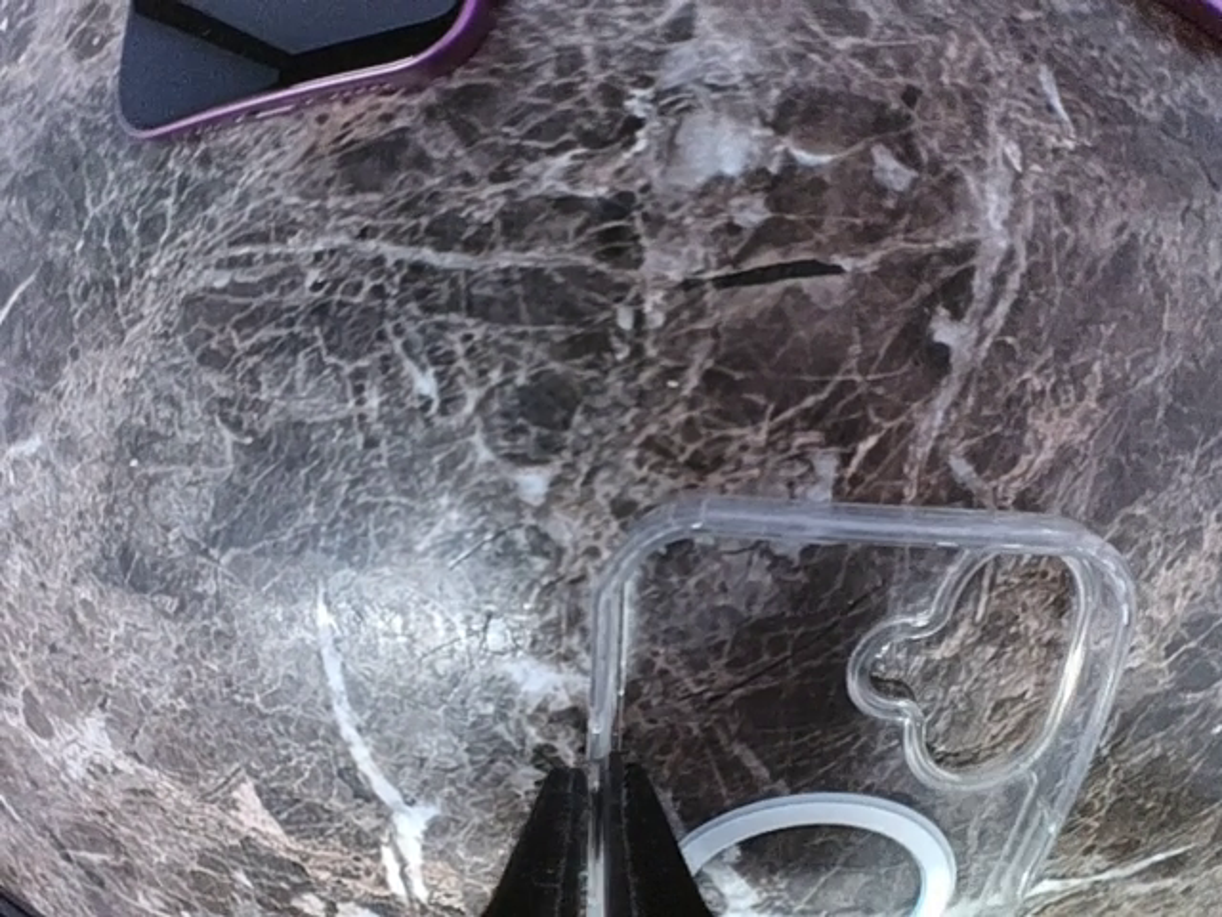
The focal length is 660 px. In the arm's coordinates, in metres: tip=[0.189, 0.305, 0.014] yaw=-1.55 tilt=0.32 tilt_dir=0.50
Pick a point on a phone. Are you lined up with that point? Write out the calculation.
Phone: at (205, 62)
Going straight down, the gripper lands at: (597, 787)
Error right in the picture ~ -0.063 m
Error up in the picture ~ 0.117 m
Picture right, in the arm's axes = (cos(yaw), sin(yaw)) = (cos(-1.55), sin(-1.55)) = (0.021, -1.000)
Picture up, in the arm's axes = (-sin(yaw), cos(yaw)) = (1.000, 0.021)
Move = error right * picture right + error up * picture up = -0.063 * (0.021, -1.000) + 0.117 * (1.000, 0.021) = (0.116, 0.065) m
New position = tip + move = (0.189, 0.305) + (0.116, 0.065) = (0.305, 0.370) m
Length of the move = sqrt(0.116**2 + 0.065**2) = 0.133 m
Lined up (within 0.02 m)? 0.133 >= 0.02, so no
